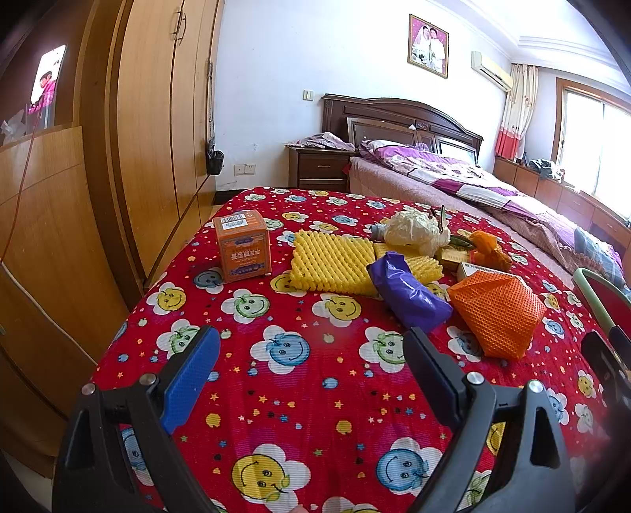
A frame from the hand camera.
Estimate, in the real 3D scene, the distance from the spot at pixel <387, 185> to the spot at pixel <443, 277>. A rough figure will do. Tell me briefly.
About 122 centimetres.
If I'm looking through this camera, how far away is the spot at pixel <126, 331>? A rough figure will do. Tell me briefly.
Around 15 centimetres.
So which is further, the spot at pixel <354, 466> or the spot at pixel <341, 157>? Answer in a sentence.
The spot at pixel <341, 157> is more distant.
